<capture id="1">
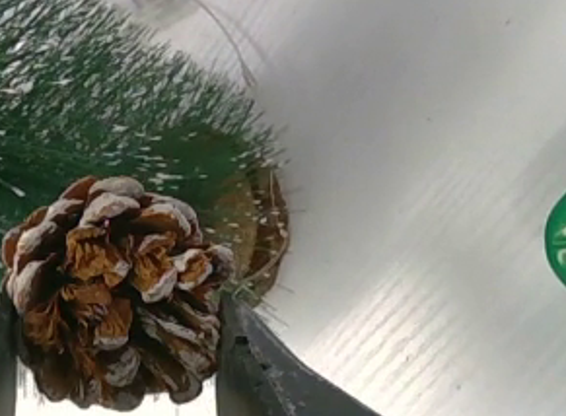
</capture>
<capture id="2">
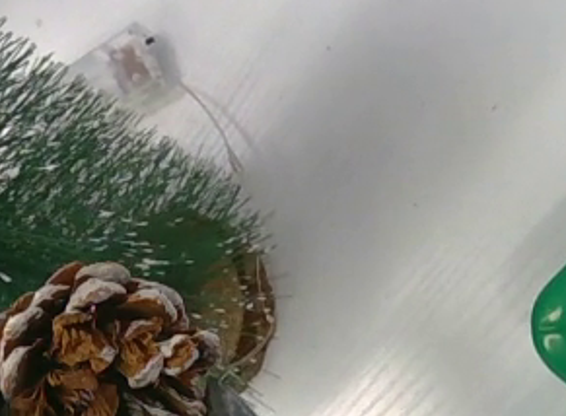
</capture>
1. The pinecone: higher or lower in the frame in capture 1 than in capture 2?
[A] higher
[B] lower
[A] higher
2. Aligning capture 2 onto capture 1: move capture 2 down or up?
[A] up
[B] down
[A] up
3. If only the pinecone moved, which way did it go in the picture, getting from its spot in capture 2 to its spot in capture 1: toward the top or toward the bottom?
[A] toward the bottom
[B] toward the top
[B] toward the top
